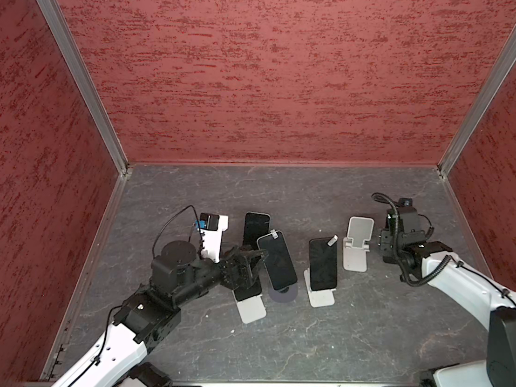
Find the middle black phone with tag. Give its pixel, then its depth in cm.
(322, 253), 88.7 cm
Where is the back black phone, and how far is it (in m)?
(255, 224), 0.945 m
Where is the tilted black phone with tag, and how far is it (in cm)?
(275, 252), 85.2 cm
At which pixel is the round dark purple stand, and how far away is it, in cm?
(286, 295), 92.6 cm
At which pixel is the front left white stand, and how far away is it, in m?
(251, 308), 0.891 m
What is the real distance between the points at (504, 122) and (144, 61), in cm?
104.7
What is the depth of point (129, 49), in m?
0.928
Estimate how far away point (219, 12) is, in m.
0.844
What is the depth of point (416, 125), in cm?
113.0
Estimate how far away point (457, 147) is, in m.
1.181
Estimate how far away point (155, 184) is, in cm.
117.7
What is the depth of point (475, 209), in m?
1.103
